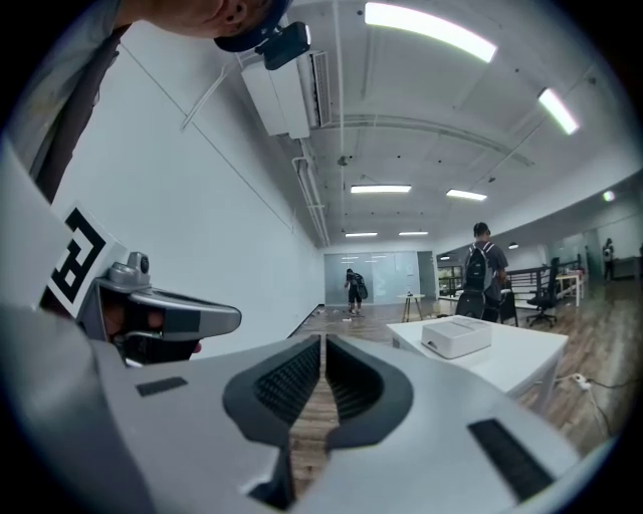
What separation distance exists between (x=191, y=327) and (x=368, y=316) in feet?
14.830

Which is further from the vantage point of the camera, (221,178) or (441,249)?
(441,249)

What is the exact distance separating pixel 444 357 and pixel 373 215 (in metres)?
5.901

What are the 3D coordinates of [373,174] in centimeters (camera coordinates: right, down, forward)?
(125.6, -211.0, 337.4)

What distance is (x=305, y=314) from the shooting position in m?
3.924

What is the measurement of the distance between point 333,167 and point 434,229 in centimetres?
492.0

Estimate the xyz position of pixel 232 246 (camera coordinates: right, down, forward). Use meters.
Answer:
(-0.837, -0.117, 1.287)

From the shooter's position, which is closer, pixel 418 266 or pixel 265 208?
pixel 265 208

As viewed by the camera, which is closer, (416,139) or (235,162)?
(235,162)

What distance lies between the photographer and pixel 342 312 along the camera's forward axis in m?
4.802

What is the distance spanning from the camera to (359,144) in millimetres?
2472

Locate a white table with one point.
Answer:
[513,358]

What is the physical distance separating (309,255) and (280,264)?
2.375 meters

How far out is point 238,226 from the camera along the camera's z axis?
54.24 inches

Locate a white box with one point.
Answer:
(458, 335)

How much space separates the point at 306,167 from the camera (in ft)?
7.033

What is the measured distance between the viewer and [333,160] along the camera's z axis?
2.939 meters

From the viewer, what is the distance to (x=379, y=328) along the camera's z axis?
9.914 feet

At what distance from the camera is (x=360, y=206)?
5055 mm
